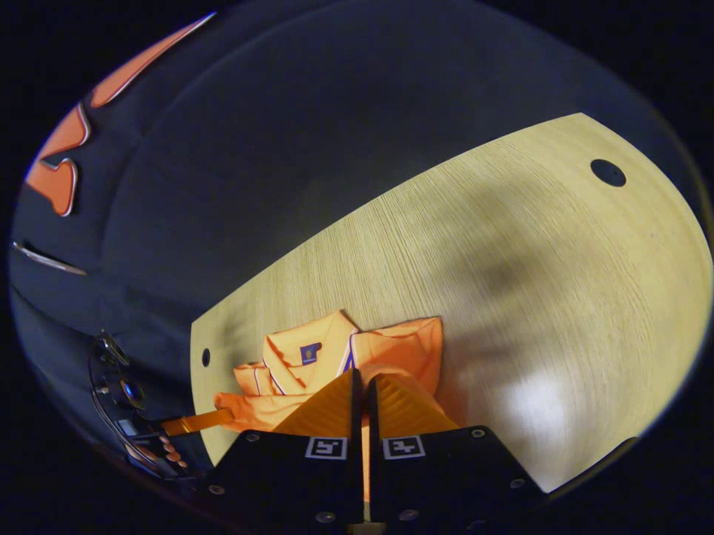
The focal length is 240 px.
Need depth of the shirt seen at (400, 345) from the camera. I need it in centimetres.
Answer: It's about 21.6 cm away.
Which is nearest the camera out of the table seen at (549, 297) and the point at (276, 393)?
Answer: The table seen at (549, 297) is nearer the lens.
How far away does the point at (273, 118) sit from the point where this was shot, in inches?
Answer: 6.8 in, roughly.
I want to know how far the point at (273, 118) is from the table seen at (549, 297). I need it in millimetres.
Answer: Around 319 mm.
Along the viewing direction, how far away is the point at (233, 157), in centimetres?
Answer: About 19.8 cm from the camera.
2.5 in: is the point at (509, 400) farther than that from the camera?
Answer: Yes.
